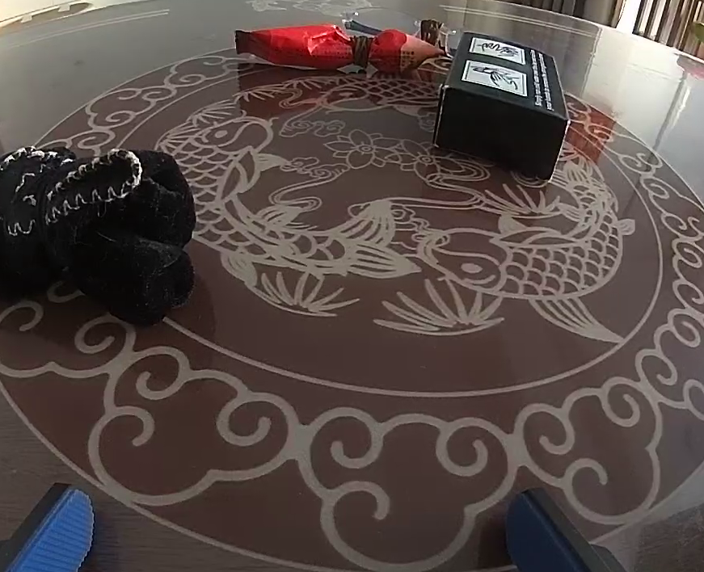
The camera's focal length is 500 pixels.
I want to know how far the red packet at (335, 47) is from the camera. Depth: 0.270 meters.
Tell me the distance between the camera and pixel (120, 466). Around 0.112 meters.
Figure out whether pixel (372, 15) or pixel (51, 372) is nearer the camera. It looks like pixel (51, 372) is nearer.
When you look at this picture and think about how far things are from the camera, which would you say is nearer, pixel (34, 40) or pixel (104, 280)? Pixel (104, 280) is the nearer one.
If you measured from the camera, would pixel (242, 455) or pixel (260, 255) be closer? Pixel (242, 455) is nearer.
